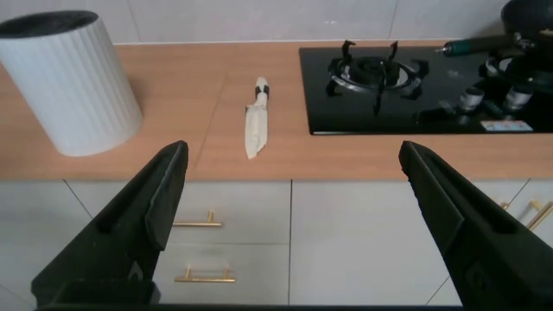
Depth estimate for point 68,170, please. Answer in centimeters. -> 44.2 cm
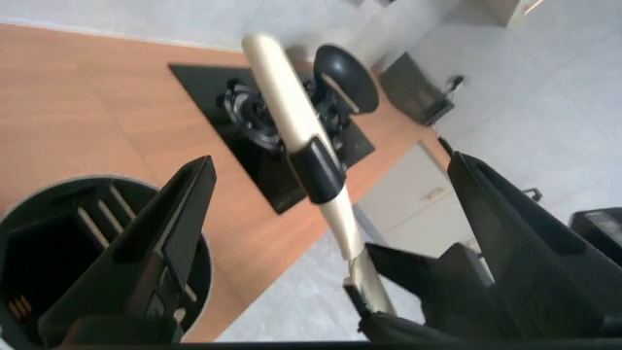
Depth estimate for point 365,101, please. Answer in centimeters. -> 109.2 cm
